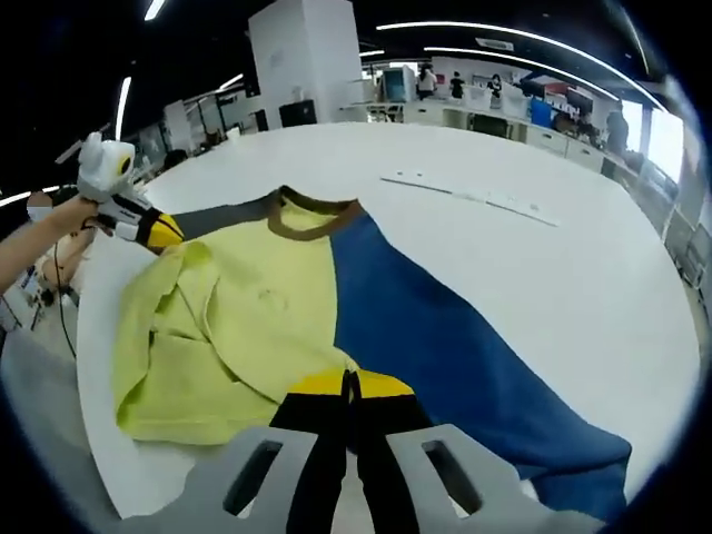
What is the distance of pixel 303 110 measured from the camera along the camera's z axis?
2.167 m

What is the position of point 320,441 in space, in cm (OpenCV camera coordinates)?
(-0.9, 5.2, 5.6)

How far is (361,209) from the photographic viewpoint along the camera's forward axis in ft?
0.834

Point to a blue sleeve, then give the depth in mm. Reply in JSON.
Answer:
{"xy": [468, 367], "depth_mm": 127}

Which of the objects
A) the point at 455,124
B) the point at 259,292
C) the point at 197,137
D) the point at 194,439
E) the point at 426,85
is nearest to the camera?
the point at 194,439

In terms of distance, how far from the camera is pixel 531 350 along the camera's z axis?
0.425 feet

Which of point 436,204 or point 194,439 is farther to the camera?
point 436,204

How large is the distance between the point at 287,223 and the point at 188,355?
19.3 cm

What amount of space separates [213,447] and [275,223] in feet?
0.848

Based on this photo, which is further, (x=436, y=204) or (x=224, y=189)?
(x=224, y=189)

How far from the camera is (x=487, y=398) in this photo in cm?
11.0

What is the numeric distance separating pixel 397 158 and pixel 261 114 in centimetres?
343.2

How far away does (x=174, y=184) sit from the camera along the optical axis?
691 mm

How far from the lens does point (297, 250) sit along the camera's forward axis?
0.238 metres

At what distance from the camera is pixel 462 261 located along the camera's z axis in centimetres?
20.8

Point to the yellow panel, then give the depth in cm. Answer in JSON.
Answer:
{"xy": [211, 335], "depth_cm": 15.9}

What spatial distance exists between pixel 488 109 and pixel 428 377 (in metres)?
2.289

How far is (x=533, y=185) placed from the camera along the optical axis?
326 mm

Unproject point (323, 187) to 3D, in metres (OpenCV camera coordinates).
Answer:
(-0.048, -0.132, 0.372)
